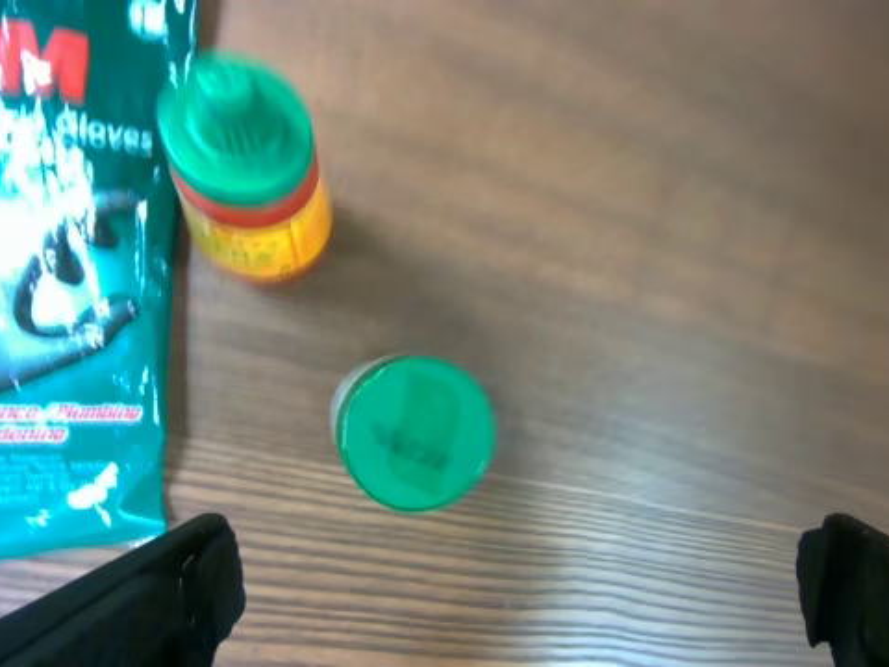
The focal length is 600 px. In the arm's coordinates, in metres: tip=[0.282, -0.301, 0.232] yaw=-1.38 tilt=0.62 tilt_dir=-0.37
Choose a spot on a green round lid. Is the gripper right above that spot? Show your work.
Green round lid: at (413, 419)
Going straight down, the gripper lands at: (382, 436)
Gap right in the image ≈ 0.013 m
Gap up in the image ≈ 0.008 m
Image right, in the arm's axes = (cos(yaw), sin(yaw)) = (cos(-1.38), sin(-1.38)) = (0.190, -0.982)
Image up, in the arm's axes = (-sin(yaw), cos(yaw)) = (0.982, 0.190)
Move = gap right × image right + gap up × image up = 0.013 × (0.190, -0.982) + 0.008 × (0.982, 0.190) = (0.010, -0.011) m
New position = tip + move = (0.282, -0.301) + (0.010, -0.011) = (0.292, -0.312) m
Distance to move = √(0.010² + (-0.011)²) = 0.015 m
Lined up (within 0.02 m)? 0.015 < 0.02, so yes
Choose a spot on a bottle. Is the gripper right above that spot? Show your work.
Bottle: at (234, 117)
Going straight down, the gripper lands at: (382, 436)
Gap right in the image ≈ -0.052 m
Gap up in the image ≈ 0.094 m
Image right, in the arm's axes = (cos(yaw), sin(yaw)) = (cos(-1.38), sin(-1.38)) = (0.190, -0.982)
Image up, in the arm's axes = (-sin(yaw), cos(yaw)) = (0.982, 0.190)
Move = gap right × image right + gap up × image up = -0.052 × (0.190, -0.982) + 0.094 × (0.982, 0.190) = (0.082, 0.069) m
New position = tip + move = (0.282, -0.301) + (0.082, 0.069) = (0.364, -0.232) m
Distance to move = √(0.082² + 0.069²) = 0.107 m
Lined up (within 0.02 m)? 0.107 ≥ 0.02, so no
